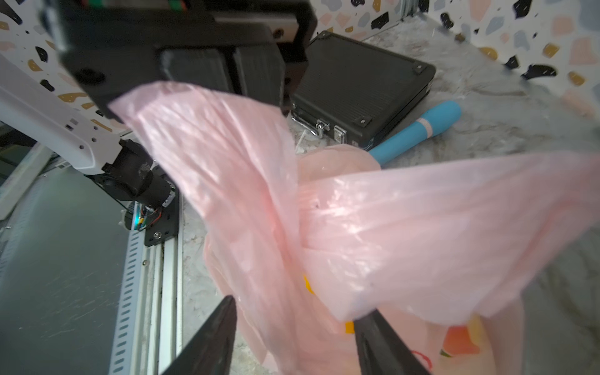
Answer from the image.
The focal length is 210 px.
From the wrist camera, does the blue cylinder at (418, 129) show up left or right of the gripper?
Right.
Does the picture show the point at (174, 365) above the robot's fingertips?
No.
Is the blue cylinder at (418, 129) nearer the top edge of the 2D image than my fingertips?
Yes.
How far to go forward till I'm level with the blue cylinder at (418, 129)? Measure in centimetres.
~30.2 cm.
